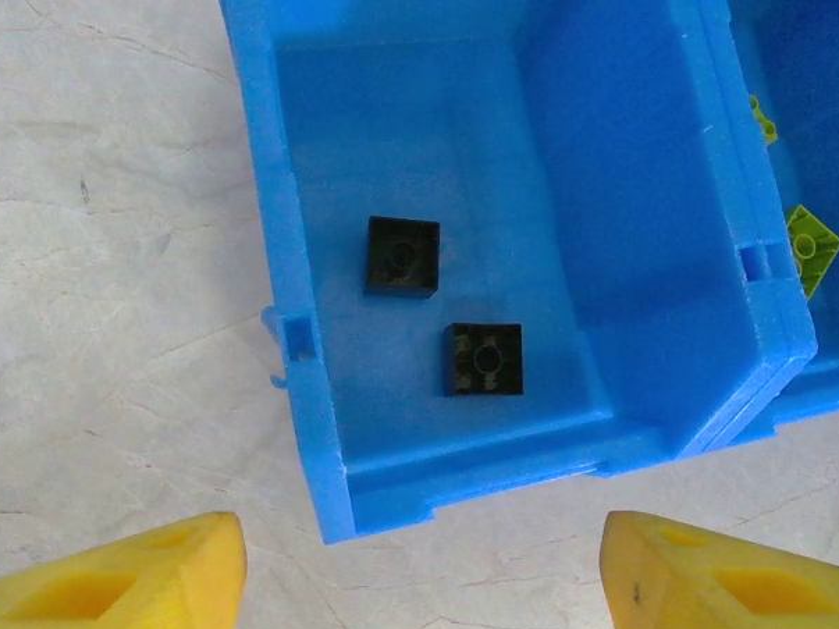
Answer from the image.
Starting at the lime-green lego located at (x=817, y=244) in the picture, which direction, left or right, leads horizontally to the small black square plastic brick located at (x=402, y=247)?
Left.
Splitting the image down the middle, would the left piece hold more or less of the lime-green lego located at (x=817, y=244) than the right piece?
Less.
